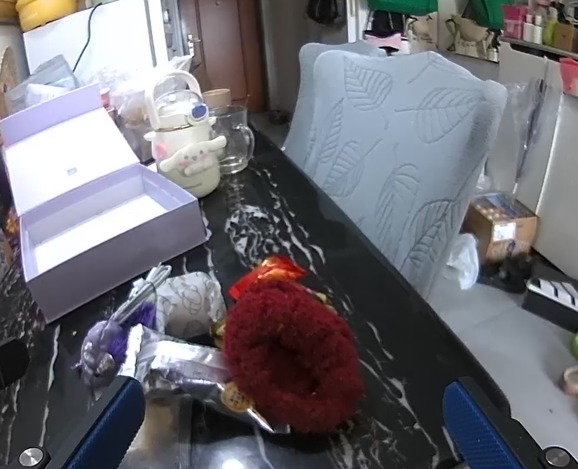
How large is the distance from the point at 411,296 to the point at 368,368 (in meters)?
0.101

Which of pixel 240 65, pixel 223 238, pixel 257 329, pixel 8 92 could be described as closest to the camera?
pixel 257 329

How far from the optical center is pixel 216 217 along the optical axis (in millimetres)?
494

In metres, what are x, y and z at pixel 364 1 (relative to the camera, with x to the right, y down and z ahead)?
(0.425, -1.365, 1.763)

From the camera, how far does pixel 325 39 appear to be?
7.924 feet

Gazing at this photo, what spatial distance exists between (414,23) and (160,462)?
2.311 m

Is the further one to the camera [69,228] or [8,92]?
[8,92]

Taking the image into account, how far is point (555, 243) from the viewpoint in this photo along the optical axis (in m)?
1.315

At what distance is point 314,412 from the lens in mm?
204

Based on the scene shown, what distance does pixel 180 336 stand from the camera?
0.934 feet

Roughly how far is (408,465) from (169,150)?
0.466 meters

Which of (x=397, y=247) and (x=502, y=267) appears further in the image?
(x=502, y=267)

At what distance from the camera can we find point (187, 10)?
131.53 inches

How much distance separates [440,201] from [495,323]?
3.472 ft

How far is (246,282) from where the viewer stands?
335 millimetres

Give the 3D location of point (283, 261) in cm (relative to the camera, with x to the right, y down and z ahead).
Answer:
(-0.5, 2.5, 34.3)

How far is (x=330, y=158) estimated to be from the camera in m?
0.665

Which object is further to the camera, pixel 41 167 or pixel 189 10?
pixel 189 10

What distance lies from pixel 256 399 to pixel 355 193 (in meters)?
0.435

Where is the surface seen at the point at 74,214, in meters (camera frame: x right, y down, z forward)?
(-0.344, -0.040, 0.510)

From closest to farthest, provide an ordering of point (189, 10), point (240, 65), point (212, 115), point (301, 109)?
point (212, 115), point (301, 109), point (189, 10), point (240, 65)

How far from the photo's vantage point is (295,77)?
336.2cm

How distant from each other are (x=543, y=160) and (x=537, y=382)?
3.054 feet
